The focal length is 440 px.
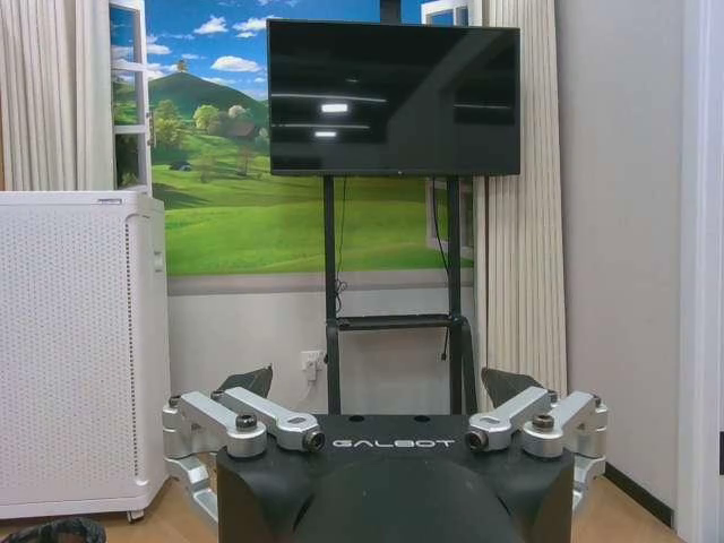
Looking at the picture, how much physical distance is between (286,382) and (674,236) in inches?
60.05

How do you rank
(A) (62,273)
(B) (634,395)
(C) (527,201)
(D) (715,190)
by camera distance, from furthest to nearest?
(C) (527,201)
(B) (634,395)
(A) (62,273)
(D) (715,190)

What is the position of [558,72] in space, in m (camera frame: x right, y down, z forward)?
(0.861, -0.853, 1.863)

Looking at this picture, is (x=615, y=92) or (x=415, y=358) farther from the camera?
(x=415, y=358)

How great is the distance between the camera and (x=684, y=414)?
1262mm

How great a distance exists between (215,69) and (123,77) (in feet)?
1.245

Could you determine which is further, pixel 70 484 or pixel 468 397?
pixel 468 397

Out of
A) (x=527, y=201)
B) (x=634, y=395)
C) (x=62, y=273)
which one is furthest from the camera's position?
(x=527, y=201)

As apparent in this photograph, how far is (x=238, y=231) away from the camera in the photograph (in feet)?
6.223

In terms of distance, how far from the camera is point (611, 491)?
5.115 ft

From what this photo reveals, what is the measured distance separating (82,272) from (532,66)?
6.050 ft

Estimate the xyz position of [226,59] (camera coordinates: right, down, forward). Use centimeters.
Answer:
(-54.5, -90.8, 186.3)

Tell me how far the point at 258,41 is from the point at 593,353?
1.862 meters

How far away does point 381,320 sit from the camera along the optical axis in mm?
1776

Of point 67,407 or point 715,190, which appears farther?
point 67,407

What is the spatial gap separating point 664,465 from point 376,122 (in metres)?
1.504

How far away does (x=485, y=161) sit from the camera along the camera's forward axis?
1.719 metres

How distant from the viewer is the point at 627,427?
5.076 feet

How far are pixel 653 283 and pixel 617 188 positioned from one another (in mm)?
367

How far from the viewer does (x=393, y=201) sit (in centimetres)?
193.5

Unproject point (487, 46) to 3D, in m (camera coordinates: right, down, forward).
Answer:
(0.502, -0.867, 1.678)

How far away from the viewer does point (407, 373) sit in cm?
197.8

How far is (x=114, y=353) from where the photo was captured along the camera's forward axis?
1.366 metres
